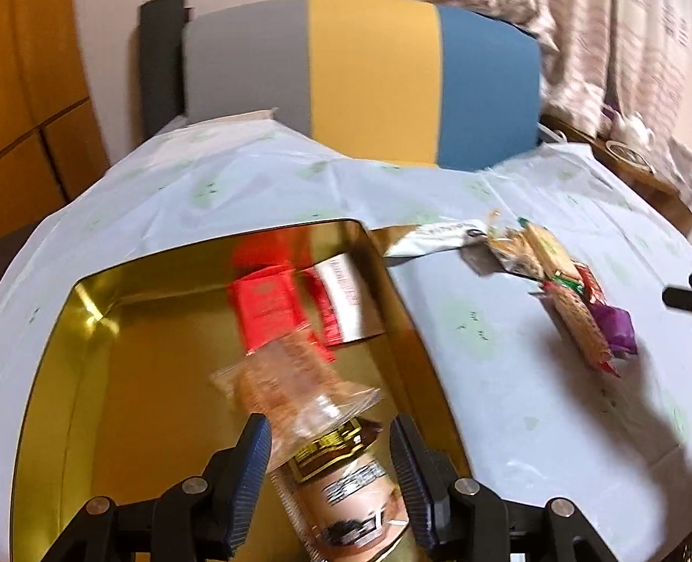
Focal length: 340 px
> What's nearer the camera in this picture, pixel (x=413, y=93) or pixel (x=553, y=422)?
pixel (x=553, y=422)
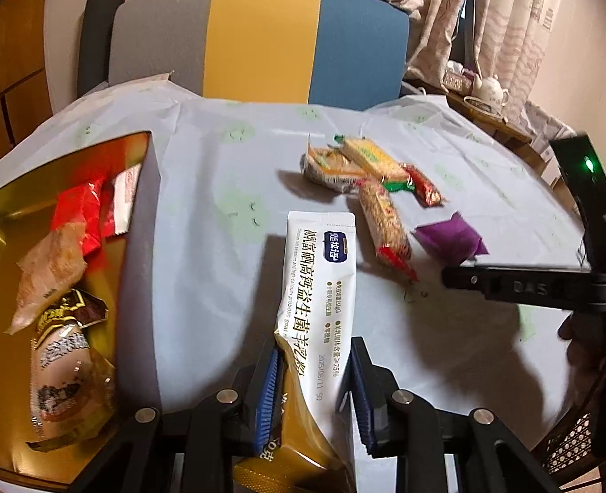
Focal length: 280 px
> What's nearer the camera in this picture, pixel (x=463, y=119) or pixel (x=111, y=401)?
pixel (x=111, y=401)
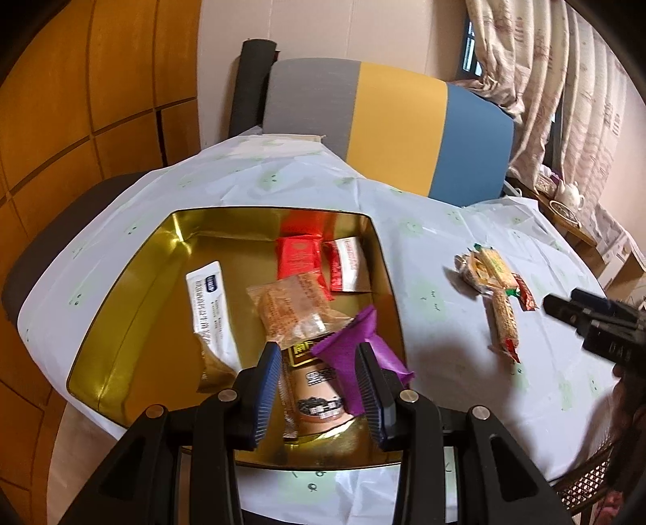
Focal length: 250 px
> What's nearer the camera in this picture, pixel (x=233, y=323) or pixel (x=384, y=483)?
pixel (x=384, y=483)
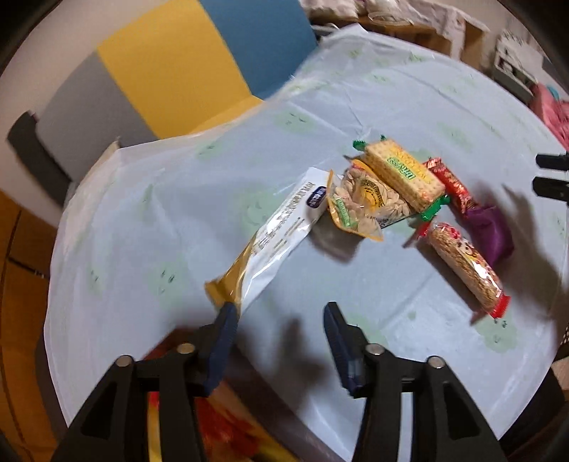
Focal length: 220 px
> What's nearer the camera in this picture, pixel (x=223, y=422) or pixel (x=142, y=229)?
pixel (x=223, y=422)
